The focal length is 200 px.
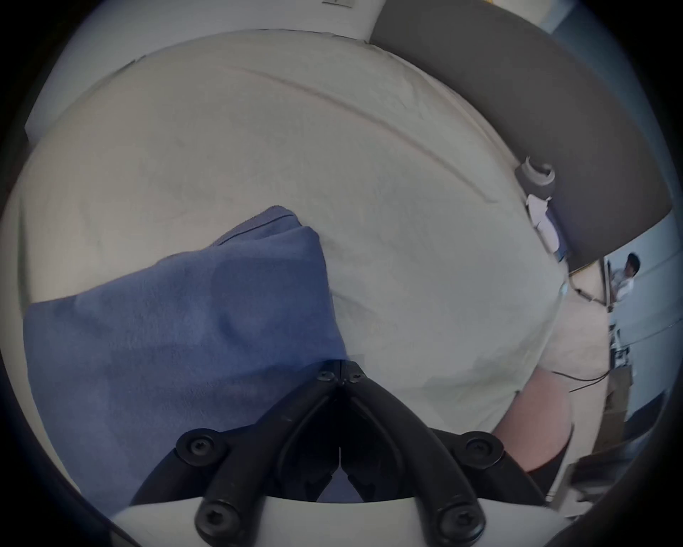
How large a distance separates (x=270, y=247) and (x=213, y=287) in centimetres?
3.5

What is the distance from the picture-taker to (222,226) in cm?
10.7

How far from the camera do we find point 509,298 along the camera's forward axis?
0.177 m

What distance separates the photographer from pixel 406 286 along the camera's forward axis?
0.445ft

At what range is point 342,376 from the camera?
86 millimetres

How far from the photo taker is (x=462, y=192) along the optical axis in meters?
0.193

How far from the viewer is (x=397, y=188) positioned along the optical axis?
0.517 feet

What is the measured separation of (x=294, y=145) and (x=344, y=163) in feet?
0.147

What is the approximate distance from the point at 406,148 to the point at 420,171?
0.114ft

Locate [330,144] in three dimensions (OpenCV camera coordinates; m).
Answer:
(-0.010, -0.114, 0.154)

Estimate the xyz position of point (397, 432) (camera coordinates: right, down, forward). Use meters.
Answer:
(0.017, 0.049, 0.048)

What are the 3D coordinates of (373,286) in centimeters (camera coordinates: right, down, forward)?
(2.0, 0.8, 12.9)

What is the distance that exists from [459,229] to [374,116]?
166 mm

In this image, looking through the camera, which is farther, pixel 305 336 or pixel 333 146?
pixel 333 146

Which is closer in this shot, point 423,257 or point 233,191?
point 233,191

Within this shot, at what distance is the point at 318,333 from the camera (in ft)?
0.331

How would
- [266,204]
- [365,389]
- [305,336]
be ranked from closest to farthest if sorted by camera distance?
1. [365,389]
2. [305,336]
3. [266,204]

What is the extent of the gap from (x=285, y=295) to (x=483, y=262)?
0.186 meters

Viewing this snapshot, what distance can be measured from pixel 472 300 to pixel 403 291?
0.076m

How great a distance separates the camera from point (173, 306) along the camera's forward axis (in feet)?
0.253

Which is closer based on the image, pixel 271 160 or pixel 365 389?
pixel 365 389

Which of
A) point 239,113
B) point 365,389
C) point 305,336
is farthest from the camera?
point 239,113

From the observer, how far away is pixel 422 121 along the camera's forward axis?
234 mm
